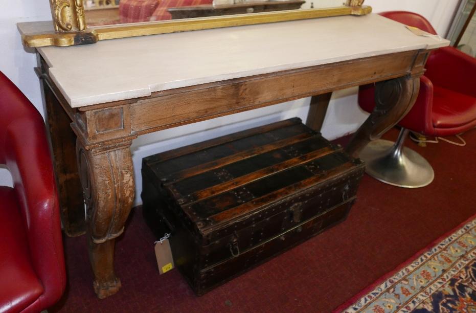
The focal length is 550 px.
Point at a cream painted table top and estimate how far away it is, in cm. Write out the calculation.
Position in the image: (219, 57)
Edges: (50, 75), (446, 41)
Apparent size = sqrt((446 - 50)**2 + (75 - 41)**2) = 397 px
Physical size ~ 146.4 cm
Depth = focal length * physical size / apparent size = 550 * 146.4 / 397 = 202.8 cm
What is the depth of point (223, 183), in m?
2.403
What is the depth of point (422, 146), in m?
3.734
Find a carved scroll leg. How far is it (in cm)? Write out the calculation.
Position in the image: (105, 207)
Edges: (104, 297), (107, 147)
Apparent size = sqrt((107 - 104)**2 + (297 - 147)**2) = 150 px
Physical size ~ 53.6 cm
Depth = focal length * physical size / apparent size = 550 * 53.6 / 150 = 196.5 cm
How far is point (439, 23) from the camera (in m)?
3.824
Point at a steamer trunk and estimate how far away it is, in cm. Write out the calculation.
Position in the image: (246, 198)
Edges: (149, 225), (362, 164)
Apparent size = sqrt((362 - 149)**2 + (225 - 164)**2) = 222 px
Physical size ~ 100.0 cm
Depth = focal length * physical size / apparent size = 550 * 100.0 / 222 = 247.7 cm
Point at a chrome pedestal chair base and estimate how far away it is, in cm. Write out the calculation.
Position in the image: (397, 163)
Edges: (363, 149), (432, 178)
Apparent size = sqrt((432 - 363)**2 + (178 - 149)**2) = 75 px
Physical size ~ 46.6 cm
Depth = focal length * physical size / apparent size = 550 * 46.6 / 75 = 341.7 cm
